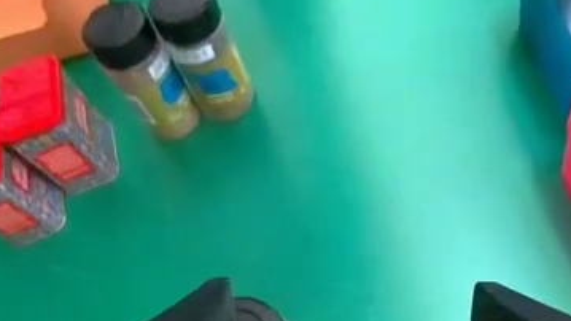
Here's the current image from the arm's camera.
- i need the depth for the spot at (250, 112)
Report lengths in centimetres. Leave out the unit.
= 42.8
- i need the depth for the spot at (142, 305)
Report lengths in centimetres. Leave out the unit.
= 35.6
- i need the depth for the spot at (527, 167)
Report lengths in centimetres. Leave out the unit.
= 34.7
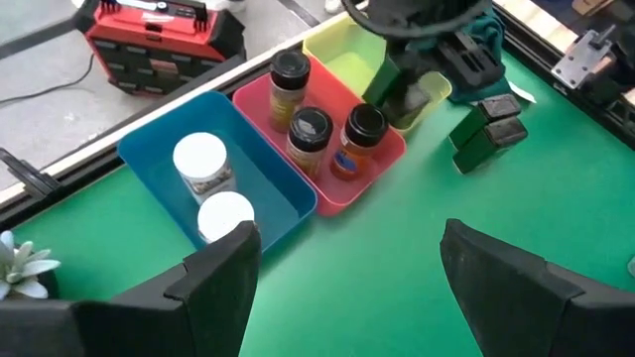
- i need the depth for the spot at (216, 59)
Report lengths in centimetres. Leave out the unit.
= 116.7
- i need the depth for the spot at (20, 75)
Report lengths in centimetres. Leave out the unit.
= 138.0
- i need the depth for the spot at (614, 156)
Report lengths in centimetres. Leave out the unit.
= 53.4
